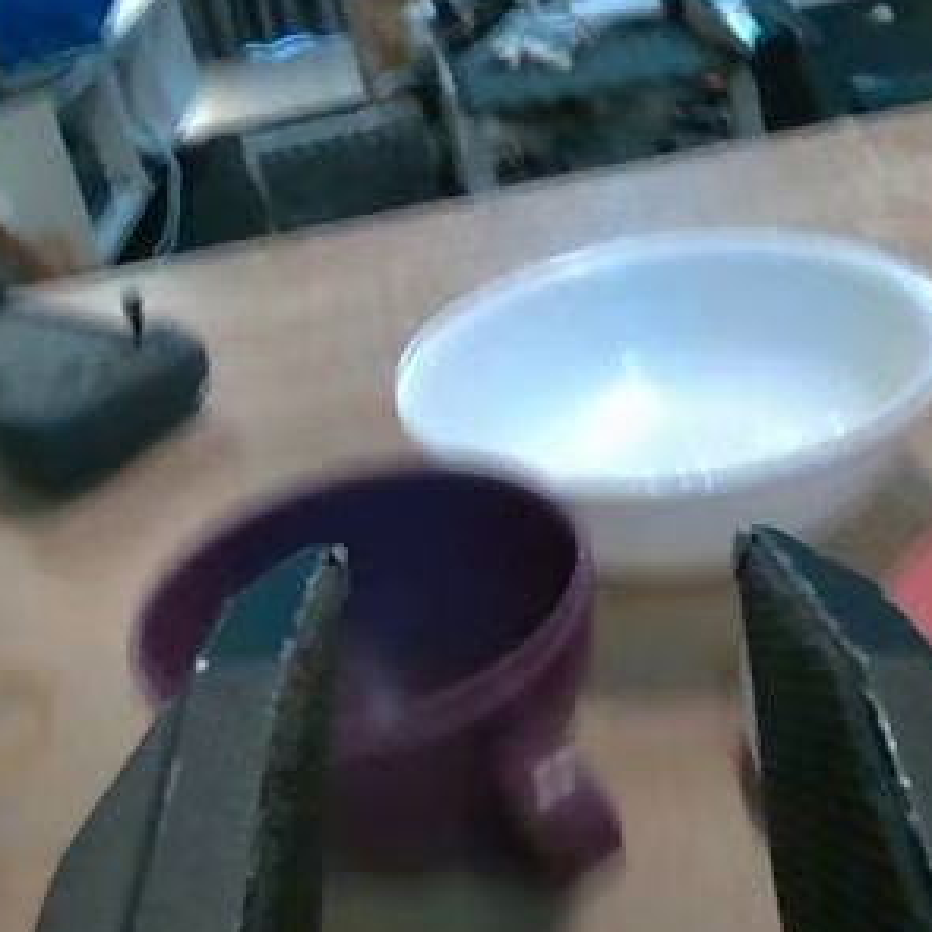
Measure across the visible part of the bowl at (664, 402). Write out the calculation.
Actual size ≈ 14.2 cm
Opposite edges: (399, 402), (930, 402)
Size in pixels = 930 - 399 = 531 px
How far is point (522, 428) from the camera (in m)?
0.39
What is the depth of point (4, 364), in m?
0.51
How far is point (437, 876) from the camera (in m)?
0.27
